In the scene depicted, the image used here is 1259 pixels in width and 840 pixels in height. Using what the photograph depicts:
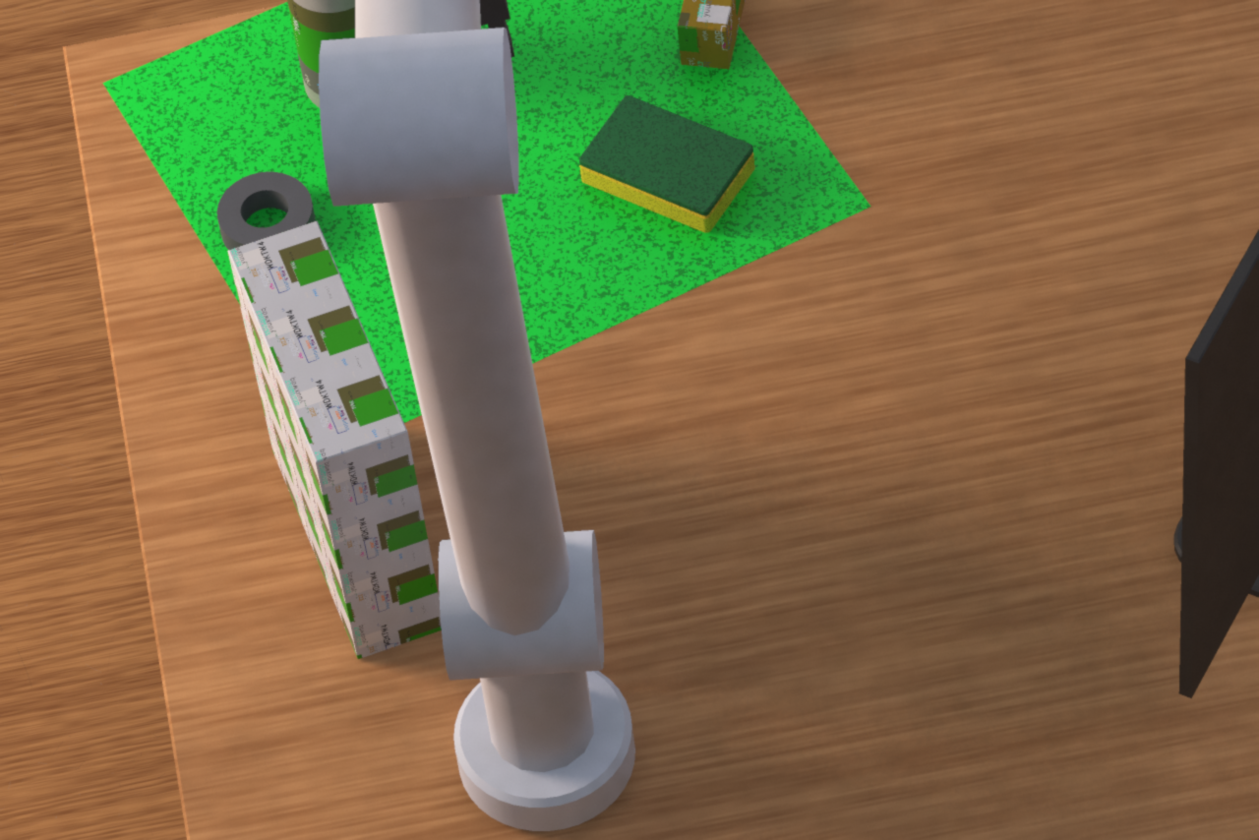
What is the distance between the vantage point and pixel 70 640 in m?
4.192

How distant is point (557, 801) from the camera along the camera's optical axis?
10.070 ft

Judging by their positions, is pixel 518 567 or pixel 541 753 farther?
pixel 541 753

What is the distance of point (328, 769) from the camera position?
313.4cm

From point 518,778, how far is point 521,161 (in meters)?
0.510

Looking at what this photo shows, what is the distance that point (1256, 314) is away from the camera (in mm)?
2796

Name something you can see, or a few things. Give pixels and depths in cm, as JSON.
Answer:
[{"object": "sponge", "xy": [667, 163], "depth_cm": 336.6}]

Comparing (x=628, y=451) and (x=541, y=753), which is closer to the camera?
(x=541, y=753)

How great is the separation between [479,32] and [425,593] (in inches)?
28.74

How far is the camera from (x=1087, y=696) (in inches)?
122.98

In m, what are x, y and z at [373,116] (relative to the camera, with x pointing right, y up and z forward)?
(-0.124, 0.146, 2.462)

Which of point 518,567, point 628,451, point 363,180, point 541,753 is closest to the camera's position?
point 363,180

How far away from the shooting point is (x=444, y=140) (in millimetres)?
2464

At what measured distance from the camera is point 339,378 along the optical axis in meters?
3.047

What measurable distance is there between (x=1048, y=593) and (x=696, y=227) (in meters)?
0.370

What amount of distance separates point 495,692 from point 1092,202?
588mm

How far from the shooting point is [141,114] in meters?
3.458

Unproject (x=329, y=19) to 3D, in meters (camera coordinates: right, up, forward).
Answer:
(-0.198, 0.264, 3.364)
